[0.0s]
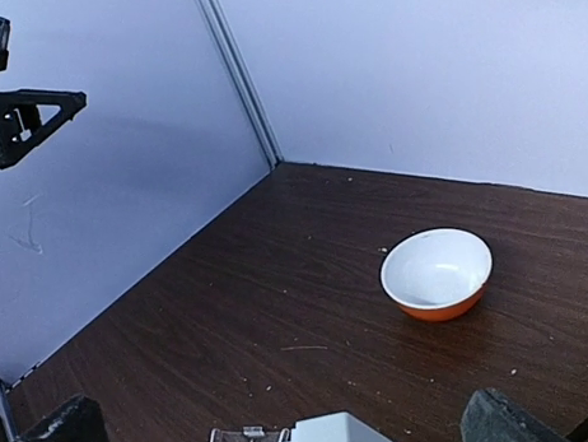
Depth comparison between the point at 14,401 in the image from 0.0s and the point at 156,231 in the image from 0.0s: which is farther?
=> The point at 156,231 in the image from 0.0s, by depth.
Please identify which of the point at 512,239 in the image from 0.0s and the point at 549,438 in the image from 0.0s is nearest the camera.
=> The point at 549,438 in the image from 0.0s is closest.
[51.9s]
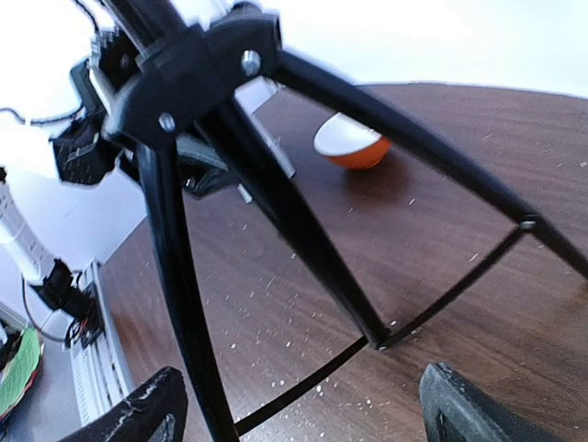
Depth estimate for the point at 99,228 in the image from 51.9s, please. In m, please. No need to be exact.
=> About 0.71 m from the camera.
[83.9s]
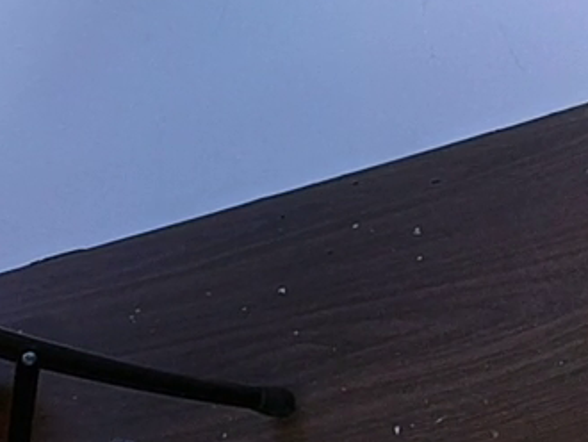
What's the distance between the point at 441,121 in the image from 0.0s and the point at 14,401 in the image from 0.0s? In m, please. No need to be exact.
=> Approximately 0.79 m.
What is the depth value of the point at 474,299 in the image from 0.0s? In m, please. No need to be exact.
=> 0.39 m, roughly.
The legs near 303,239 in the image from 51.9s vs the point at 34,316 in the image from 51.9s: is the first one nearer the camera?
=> yes
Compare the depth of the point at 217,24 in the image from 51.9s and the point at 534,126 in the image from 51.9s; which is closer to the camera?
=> Closer: the point at 217,24 in the image from 51.9s
